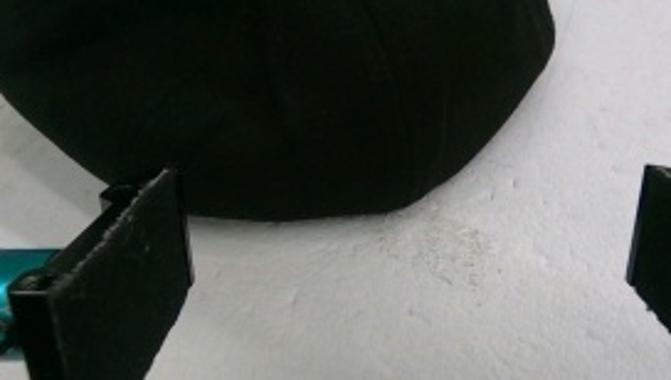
Seen from the camera, the spot at (662, 23) lies at a depth of 23.5 cm.
Of the two, the spot at (428, 240) and the spot at (77, 176), the farther is the spot at (77, 176).
The spot at (361, 85) sits 16.1 cm from the camera.
The real-world distance between the spot at (361, 85) and the spot at (77, 176) is approximately 12.4 cm.
Looking at the spot at (215, 359) and the spot at (16, 136), the camera sits closer to the spot at (215, 359).
